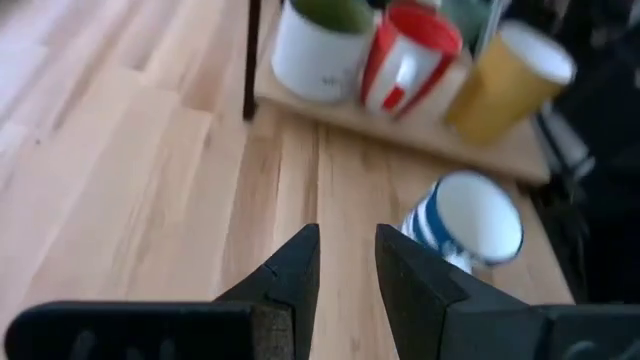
1. How much distance separates the camera from the yellow mug? Reply in plain English.
The camera's distance to the yellow mug comes out to 32 centimeters.
2. What's the minimum gripper opening that fits around the yellow mug? Reply in plain English.
The width across the yellow mug works out to 8 centimeters.
3. What's the spatial distance between the handle at (407, 70) and the wooden board at (514, 158)? Reply in plain English.
Going straight from the handle at (407, 70) to the wooden board at (514, 158) covers 23 centimeters.
